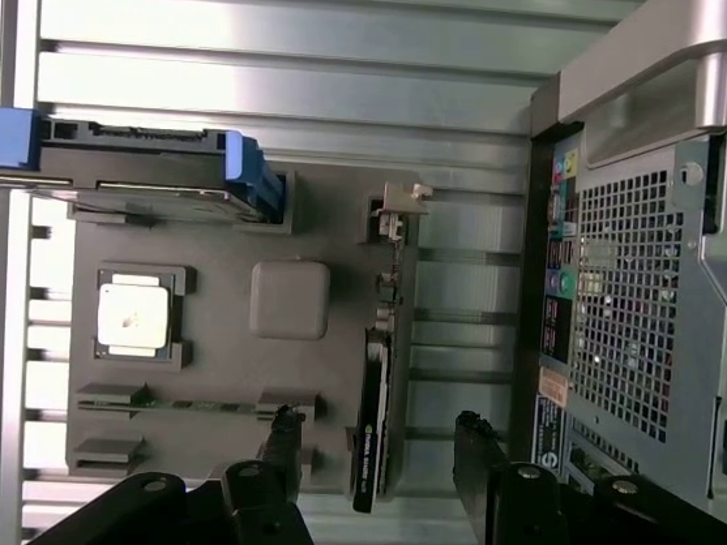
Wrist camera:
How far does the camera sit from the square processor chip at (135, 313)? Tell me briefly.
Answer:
30.9 centimeters from the camera.
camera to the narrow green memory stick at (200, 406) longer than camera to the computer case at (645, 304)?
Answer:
yes
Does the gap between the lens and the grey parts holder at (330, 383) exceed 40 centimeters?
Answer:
no
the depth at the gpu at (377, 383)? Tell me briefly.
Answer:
Close to 25.9 centimeters.
